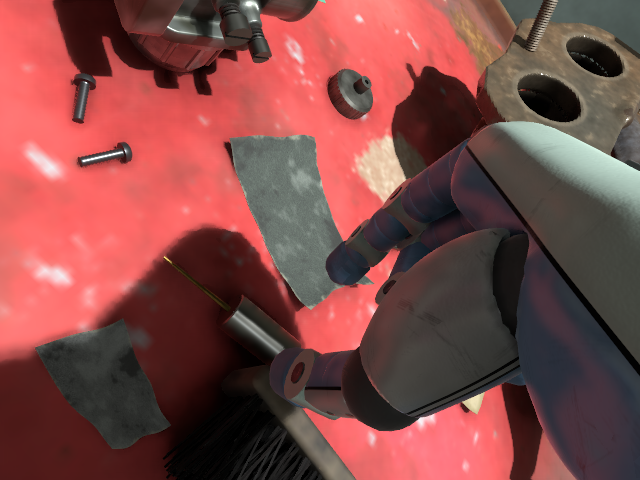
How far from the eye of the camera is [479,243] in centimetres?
7.8

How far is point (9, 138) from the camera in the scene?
165mm

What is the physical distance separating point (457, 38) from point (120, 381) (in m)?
0.398

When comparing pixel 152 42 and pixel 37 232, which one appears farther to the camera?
pixel 152 42

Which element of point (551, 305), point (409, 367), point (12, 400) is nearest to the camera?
point (551, 305)

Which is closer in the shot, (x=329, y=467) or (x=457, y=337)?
(x=457, y=337)

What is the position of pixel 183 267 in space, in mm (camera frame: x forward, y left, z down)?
(192, 55, 11)

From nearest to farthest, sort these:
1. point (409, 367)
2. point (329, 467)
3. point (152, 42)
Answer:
1. point (409, 367)
2. point (329, 467)
3. point (152, 42)

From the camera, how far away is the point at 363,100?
28.6 cm

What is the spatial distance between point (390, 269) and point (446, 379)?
7.59 inches

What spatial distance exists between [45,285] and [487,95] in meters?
0.234

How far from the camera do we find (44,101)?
0.176m

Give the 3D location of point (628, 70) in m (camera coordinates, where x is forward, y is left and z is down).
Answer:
(0.302, -0.197, -0.108)

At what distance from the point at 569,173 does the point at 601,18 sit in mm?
1431

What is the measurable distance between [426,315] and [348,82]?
0.229 m

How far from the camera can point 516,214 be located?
8.0cm

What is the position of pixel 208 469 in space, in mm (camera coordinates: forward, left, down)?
(156, 37, 76)

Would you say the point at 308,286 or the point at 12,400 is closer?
the point at 12,400

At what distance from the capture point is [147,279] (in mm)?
181

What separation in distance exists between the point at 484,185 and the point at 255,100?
0.176m

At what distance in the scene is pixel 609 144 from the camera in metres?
0.260

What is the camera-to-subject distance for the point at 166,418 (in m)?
0.170

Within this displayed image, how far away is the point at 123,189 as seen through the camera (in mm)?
186
